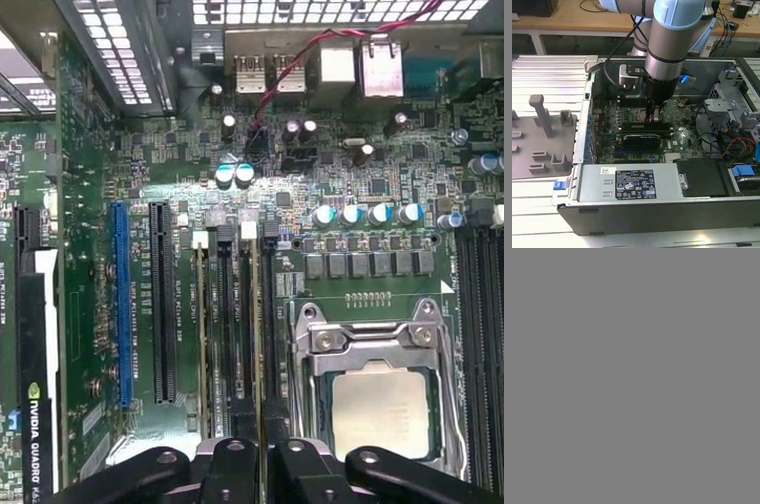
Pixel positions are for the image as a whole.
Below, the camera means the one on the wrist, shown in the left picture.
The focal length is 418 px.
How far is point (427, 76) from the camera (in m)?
0.196
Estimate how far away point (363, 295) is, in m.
0.194
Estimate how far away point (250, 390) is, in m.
0.183
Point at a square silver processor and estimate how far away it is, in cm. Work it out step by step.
Pixel: (381, 410)
Endpoints: (331, 411), (428, 408)
Apparent size = sqrt((428 - 331)^2 + (411 - 408)^2) = 97 px
Actual size: about 4.4 cm
Depth = focal length * actual size / apparent size = 418 * 4.4 / 97 = 19.0 cm
